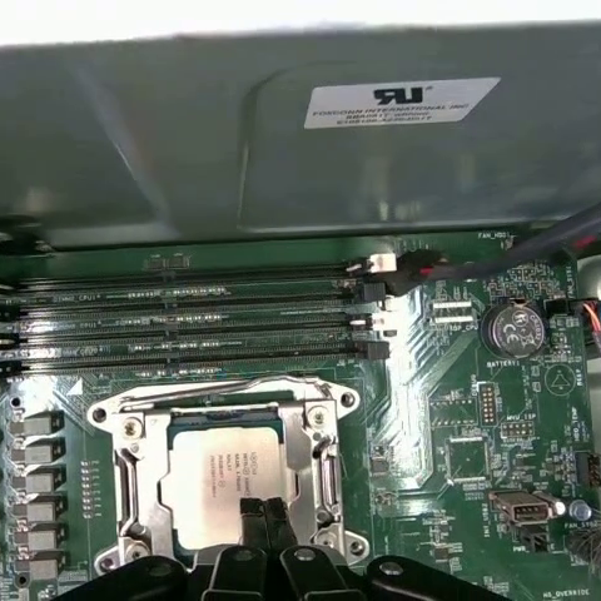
measured depth of the cpu cover at (318,470) ... 0.18 m
the coin battery at (512,328) depth ... 0.19 m
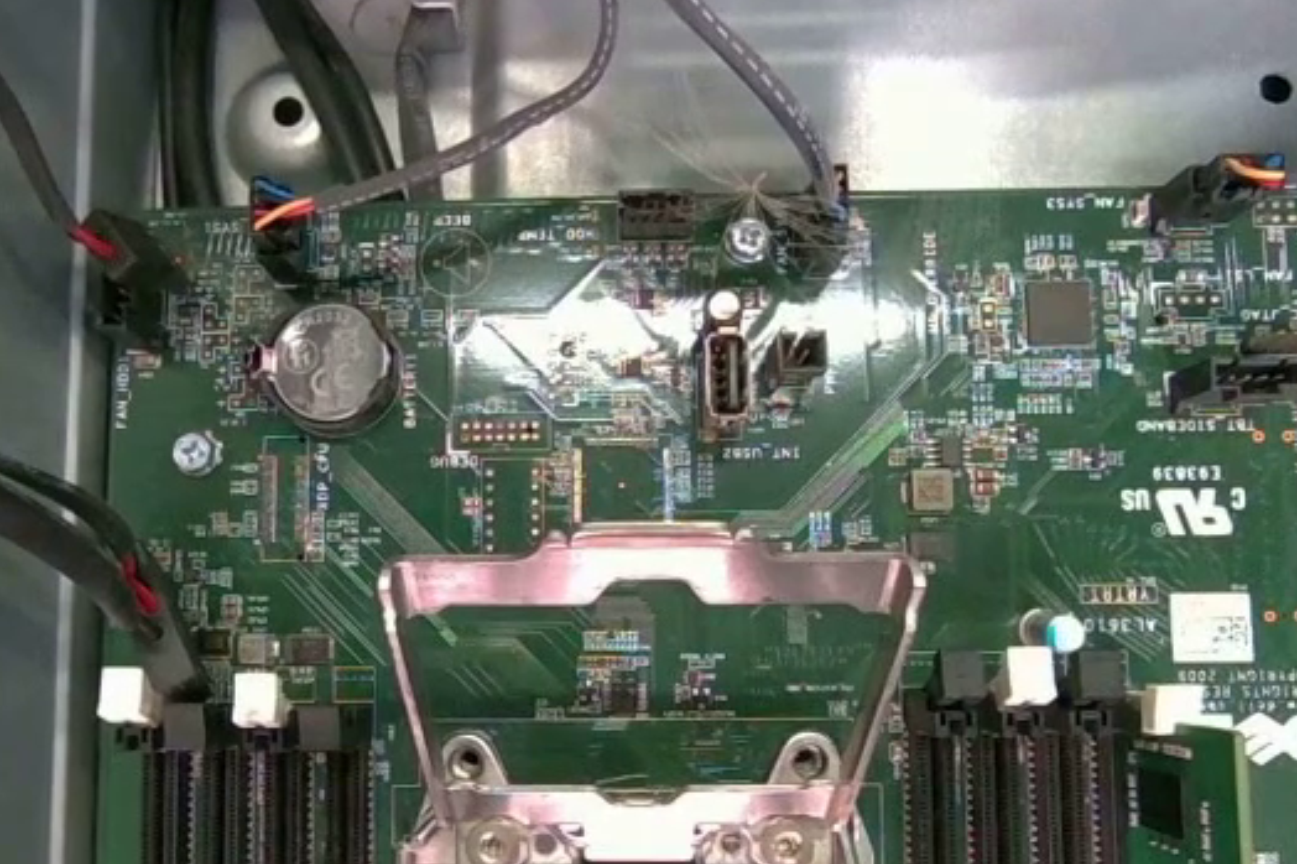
measured depth of the round coin battery at (337,362) ... 0.16 m
